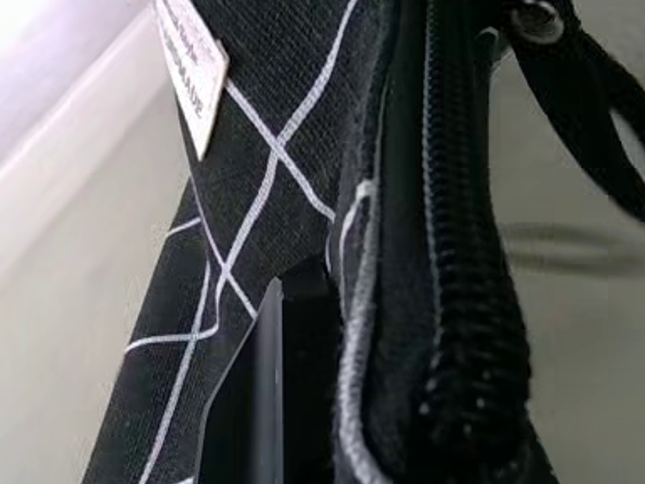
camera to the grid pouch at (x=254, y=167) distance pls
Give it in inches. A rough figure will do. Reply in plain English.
The grid pouch at (x=254, y=167) lies at roughly 4 inches from the camera.
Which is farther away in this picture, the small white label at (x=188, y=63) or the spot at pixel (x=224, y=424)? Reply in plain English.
Comparing the small white label at (x=188, y=63) with the spot at pixel (x=224, y=424), the object at greater depth is the small white label at (x=188, y=63).
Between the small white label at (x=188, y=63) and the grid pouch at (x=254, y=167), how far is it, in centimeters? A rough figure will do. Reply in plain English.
distance from the grid pouch at (x=254, y=167) to the small white label at (x=188, y=63) is roughly 3 centimeters
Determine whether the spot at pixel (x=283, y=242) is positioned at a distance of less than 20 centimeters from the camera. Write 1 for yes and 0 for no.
1
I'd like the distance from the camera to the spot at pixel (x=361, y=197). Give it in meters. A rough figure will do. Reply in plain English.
The spot at pixel (x=361, y=197) appears at a camera distance of 0.07 meters.
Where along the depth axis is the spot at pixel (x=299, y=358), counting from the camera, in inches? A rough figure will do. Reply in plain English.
The depth of the spot at pixel (x=299, y=358) is 3 inches.
